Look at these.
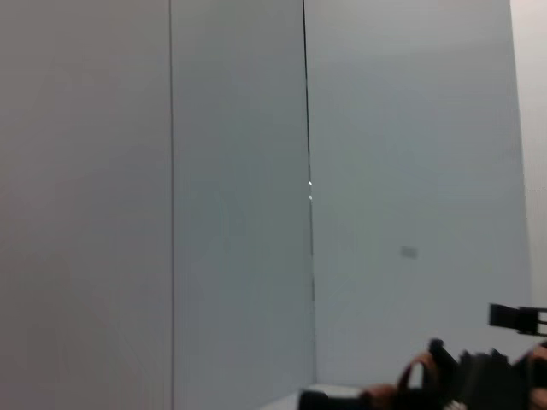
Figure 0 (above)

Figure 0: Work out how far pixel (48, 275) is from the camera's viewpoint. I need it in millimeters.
About 590 millimeters from the camera.

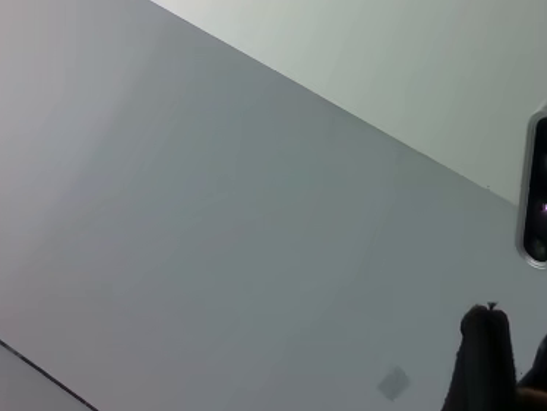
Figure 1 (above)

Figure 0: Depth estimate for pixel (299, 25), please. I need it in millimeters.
1120 millimeters.

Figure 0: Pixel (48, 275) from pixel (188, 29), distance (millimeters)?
I'd say 432 millimeters.

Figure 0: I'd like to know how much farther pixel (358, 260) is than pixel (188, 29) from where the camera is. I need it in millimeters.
Around 221 millimeters, I think.

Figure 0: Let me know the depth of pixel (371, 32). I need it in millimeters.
1067 millimeters.

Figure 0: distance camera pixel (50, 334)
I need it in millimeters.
I'd estimate 588 millimeters.

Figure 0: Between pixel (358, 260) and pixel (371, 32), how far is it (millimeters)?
It comes to 465 millimeters.

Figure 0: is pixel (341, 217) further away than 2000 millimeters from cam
No

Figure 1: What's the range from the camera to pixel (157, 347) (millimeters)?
Close to 919 millimeters.

